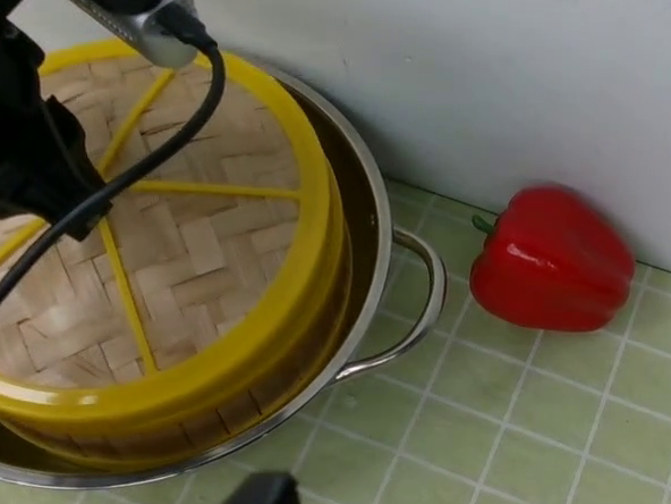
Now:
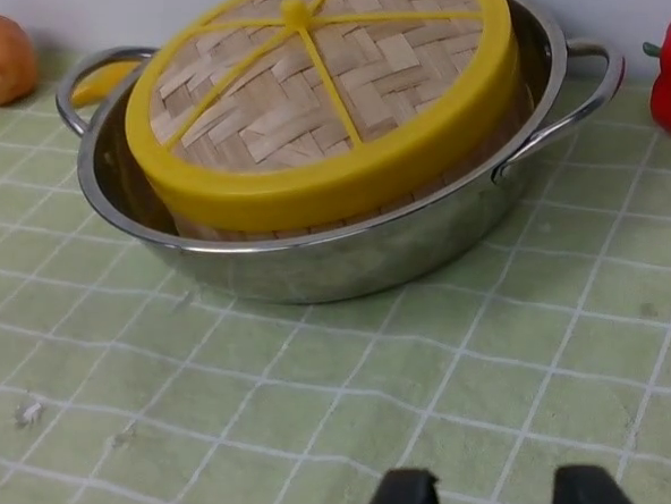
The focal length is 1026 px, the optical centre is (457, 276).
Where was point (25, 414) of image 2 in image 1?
out of view
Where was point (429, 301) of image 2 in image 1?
[225, 479]
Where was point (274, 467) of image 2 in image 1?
out of view
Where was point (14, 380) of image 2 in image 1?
out of view
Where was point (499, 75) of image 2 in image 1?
[322, 287]
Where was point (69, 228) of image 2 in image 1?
out of view
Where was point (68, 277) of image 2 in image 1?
out of view
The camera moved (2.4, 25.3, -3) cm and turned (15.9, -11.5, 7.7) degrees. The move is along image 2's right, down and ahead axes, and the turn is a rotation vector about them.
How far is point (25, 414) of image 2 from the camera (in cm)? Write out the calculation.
In image 1: out of view, so can't triangulate
Depth by eye: about 53.7 cm
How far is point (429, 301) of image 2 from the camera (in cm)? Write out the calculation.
In image 1: (225, 479)
Lens distortion: small
With the camera's turn undone = (225, 479) rotated by (-15.9, 11.5, -7.7) degrees = (474, 811)
Shift in y = 811 - 301 = 510 px
Pixels from centre = 811 - 276 = 535 px
Depth = (focal length * move down - pixels from centre * move ahead) / shift = (1026 * 25.3 - 535 * (-3)) / 510 = (25957.8 - (-1605)) / 510 = 27562.8 / 510 = 54.0 cm
